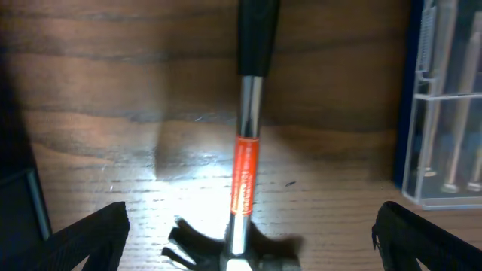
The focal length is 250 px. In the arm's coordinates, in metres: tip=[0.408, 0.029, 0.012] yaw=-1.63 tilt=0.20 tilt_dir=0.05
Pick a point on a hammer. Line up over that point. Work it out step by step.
Hammer: at (245, 173)
Going straight down, the gripper lands at: (239, 208)
Offset right in the picture ≈ 0.003 m
Offset up in the picture ≈ 0.016 m
Picture right, in the arm's axes = (cos(yaw), sin(yaw)) = (cos(-1.63), sin(-1.63)) = (-0.059, -0.998)
Picture up, in the arm's axes = (-sin(yaw), cos(yaw)) = (0.998, -0.059)
Move = offset right * picture right + offset up * picture up = 0.003 * (-0.059, -0.998) + 0.016 * (0.998, -0.059) = (0.016, -0.004) m
Target = tip + move = (0.408, 0.029) + (0.016, -0.004) = (0.424, 0.025) m
Distance to move = sqrt(0.016^2 + (-0.004)^2) = 0.016 m
Lined up before the move (within 0.02 m)? 0.016 < 0.02, so yes
